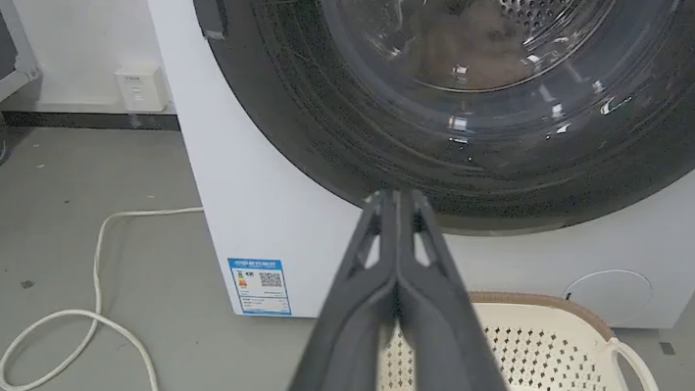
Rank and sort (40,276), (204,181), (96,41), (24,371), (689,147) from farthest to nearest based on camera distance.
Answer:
(96,41) > (40,276) > (24,371) > (204,181) > (689,147)

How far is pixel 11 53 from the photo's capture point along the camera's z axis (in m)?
1.092

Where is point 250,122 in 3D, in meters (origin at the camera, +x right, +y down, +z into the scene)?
(-0.099, -0.074, 0.504)

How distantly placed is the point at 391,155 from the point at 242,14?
186 millimetres

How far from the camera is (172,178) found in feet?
3.440

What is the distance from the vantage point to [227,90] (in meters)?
0.482

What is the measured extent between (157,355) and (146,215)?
0.335m

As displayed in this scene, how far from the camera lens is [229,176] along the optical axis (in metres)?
0.553

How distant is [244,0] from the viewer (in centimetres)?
40.4

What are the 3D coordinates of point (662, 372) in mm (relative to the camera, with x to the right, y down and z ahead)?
(425, 243, 610)

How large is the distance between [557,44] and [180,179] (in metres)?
0.820

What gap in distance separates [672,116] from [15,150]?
1.340 meters

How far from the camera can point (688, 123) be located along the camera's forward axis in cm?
38.9

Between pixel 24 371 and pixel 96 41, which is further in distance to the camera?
pixel 96 41

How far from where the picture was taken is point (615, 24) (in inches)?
16.63

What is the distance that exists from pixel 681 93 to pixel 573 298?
0.321 metres

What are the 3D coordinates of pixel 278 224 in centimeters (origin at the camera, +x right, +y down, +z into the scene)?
(-8.1, 3.6, 58.7)

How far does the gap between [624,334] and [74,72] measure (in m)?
1.253

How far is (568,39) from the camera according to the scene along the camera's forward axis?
1.447 ft

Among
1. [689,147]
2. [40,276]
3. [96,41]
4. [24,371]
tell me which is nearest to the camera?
[689,147]

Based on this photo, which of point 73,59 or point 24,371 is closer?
point 24,371

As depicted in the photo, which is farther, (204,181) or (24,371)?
(24,371)

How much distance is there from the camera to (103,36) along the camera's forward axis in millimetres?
1101
